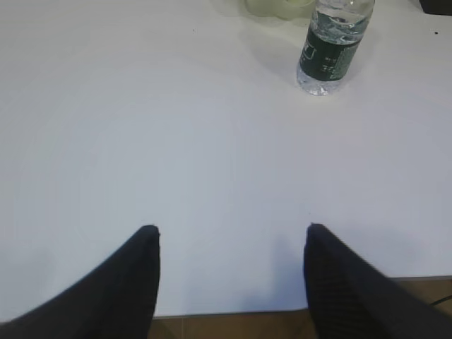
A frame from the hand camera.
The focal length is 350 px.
In this image, the bottle at (x=340, y=21) sits on the gripper's right.
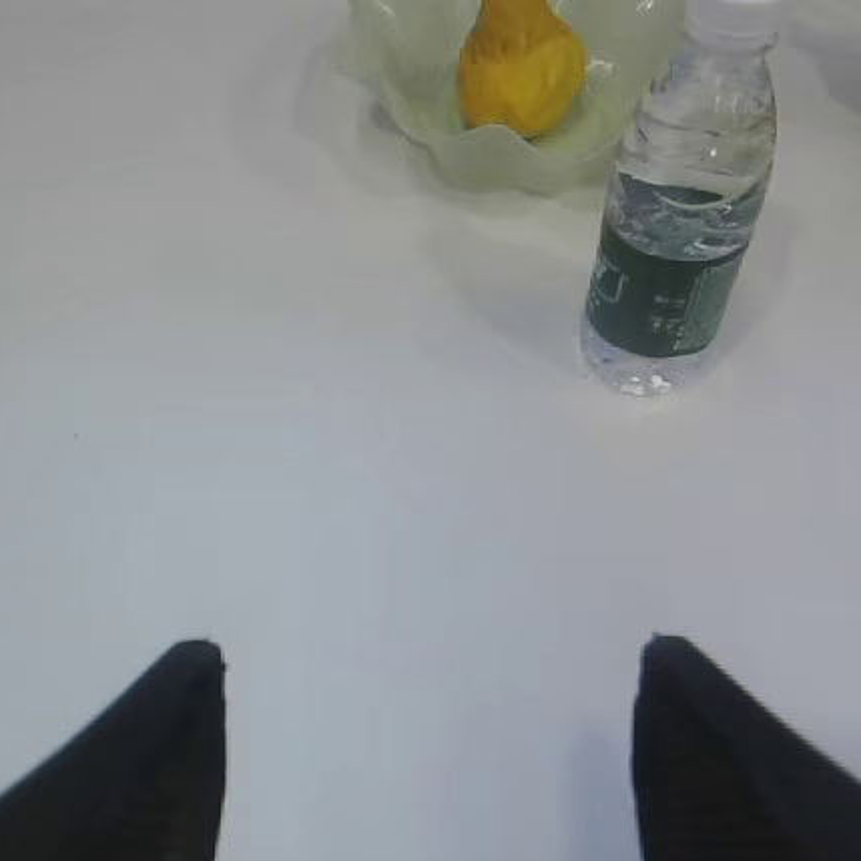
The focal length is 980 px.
In this image, the bottle at (x=695, y=159) sits on the gripper's right.
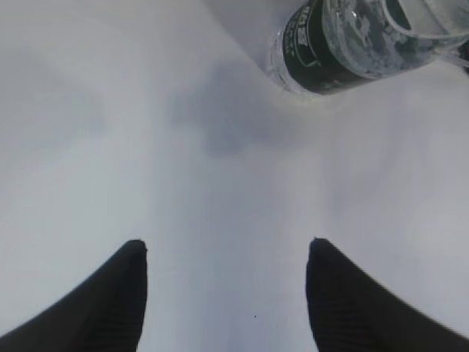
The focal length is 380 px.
In this image, the bottle at (x=347, y=40) sits on the gripper's right.
